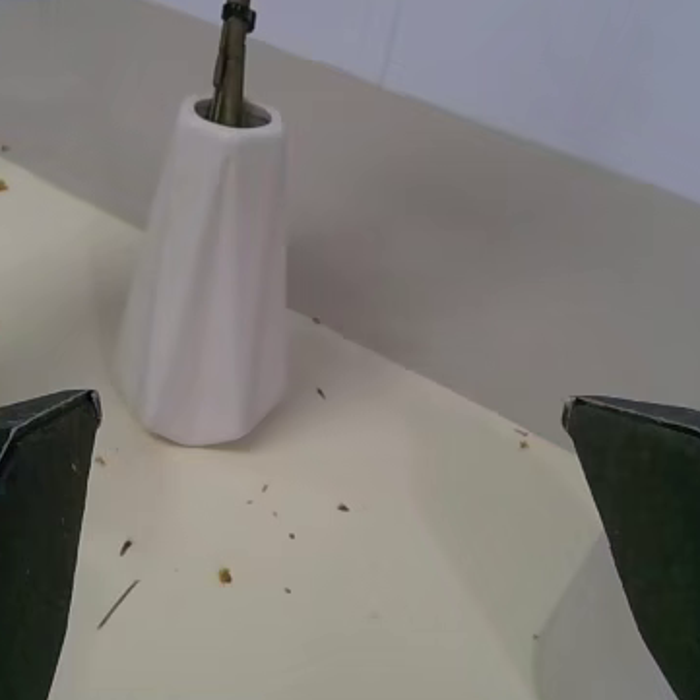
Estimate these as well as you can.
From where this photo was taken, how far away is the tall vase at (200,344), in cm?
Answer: 32.0 centimeters
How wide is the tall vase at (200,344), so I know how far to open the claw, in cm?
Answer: 6.2 centimeters
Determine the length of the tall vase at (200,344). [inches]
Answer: 5.9 inches
